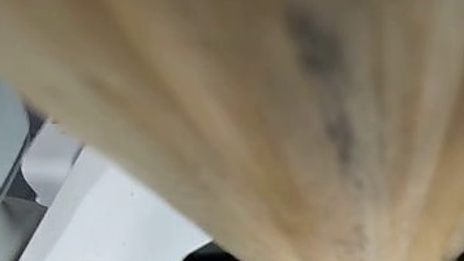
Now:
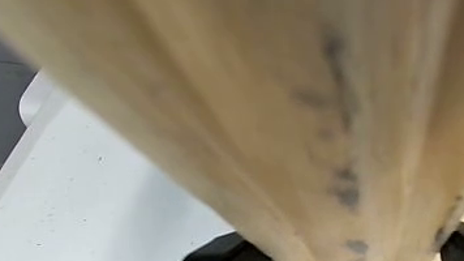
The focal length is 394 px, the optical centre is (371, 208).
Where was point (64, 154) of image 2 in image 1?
[114, 201]
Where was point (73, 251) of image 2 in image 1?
out of view
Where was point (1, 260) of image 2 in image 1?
out of view
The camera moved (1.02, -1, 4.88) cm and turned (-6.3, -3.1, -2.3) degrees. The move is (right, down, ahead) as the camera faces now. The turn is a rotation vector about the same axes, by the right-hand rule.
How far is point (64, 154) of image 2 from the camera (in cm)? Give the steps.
Same point in image 1: (114, 201)
Lens distortion: small
Without the rotation = (114, 201) rotated by (6.3, 3.1, 2.3) degrees = (143, 149)
Disparity in x = 143 - 64 = 79 px
Pixels from centre = 143 - 371 = -228 px
Depth = (focal length * move right - pixels from centre * move ahead) / disparity = (394 * 1.02 - (-228) * 4.88) / 79 = (401.88 - (-1112.64)) / 79 = 1514.52 / 79 = 19.2 cm
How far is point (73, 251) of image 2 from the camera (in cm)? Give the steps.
Same point in image 1: out of view, so can't triangulate
Estimated depth: about 16.7 cm
